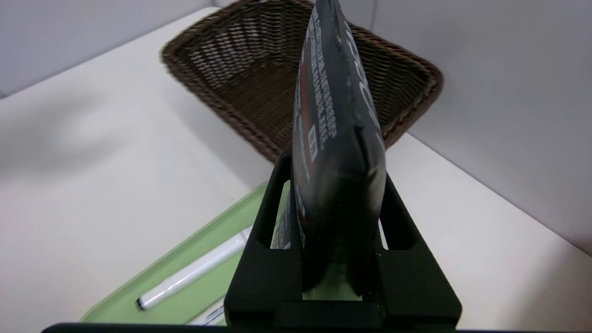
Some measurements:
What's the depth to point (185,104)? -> 18.3 in
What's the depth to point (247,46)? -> 18.0 in
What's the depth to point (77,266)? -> 12.5 in
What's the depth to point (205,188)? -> 14.7 in
